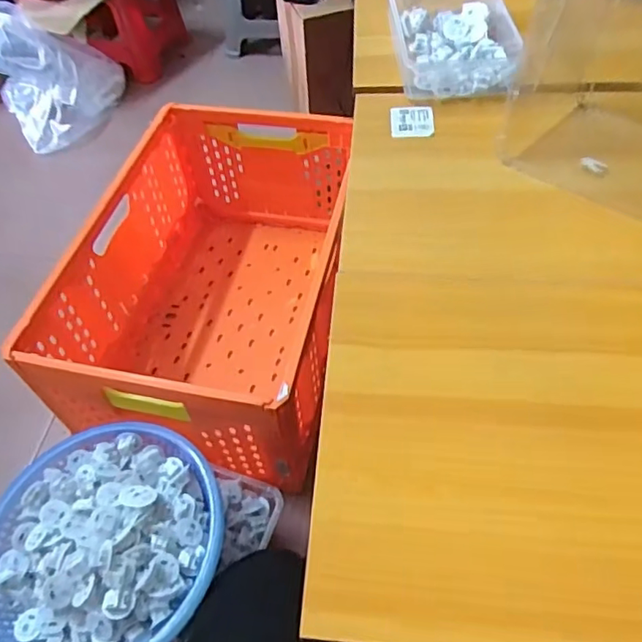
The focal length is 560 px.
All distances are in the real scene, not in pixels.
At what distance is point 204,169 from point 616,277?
0.884 m

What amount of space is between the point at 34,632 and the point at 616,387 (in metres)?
0.632

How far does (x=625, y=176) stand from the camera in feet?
1.895

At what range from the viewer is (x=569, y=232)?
53.7cm

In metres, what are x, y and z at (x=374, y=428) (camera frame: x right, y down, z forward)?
(0.041, 0.082, 0.434)

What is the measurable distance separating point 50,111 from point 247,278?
0.791 metres

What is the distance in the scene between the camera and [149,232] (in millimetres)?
1051

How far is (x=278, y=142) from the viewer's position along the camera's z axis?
109.2 cm

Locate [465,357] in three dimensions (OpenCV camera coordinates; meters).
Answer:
(0.122, 0.030, 0.476)

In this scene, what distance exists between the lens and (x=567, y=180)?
1.909 feet

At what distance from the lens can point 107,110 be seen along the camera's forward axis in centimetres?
158.1

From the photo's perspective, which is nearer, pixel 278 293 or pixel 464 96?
pixel 464 96

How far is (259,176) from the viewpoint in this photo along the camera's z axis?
117.0 centimetres

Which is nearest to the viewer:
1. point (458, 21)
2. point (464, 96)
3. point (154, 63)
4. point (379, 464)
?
point (379, 464)

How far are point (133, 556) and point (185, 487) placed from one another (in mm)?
102

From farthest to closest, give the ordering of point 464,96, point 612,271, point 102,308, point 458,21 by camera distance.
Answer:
point 102,308
point 458,21
point 464,96
point 612,271

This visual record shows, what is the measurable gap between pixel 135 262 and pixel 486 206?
0.681 meters

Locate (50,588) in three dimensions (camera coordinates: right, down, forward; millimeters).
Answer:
(-279, 276, 578)

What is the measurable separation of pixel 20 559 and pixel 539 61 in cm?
78.6

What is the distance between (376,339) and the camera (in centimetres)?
46.9

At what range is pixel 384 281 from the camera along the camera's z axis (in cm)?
49.8

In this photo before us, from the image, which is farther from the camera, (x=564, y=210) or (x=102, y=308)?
(x=102, y=308)

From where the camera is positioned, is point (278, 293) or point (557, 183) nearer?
point (557, 183)
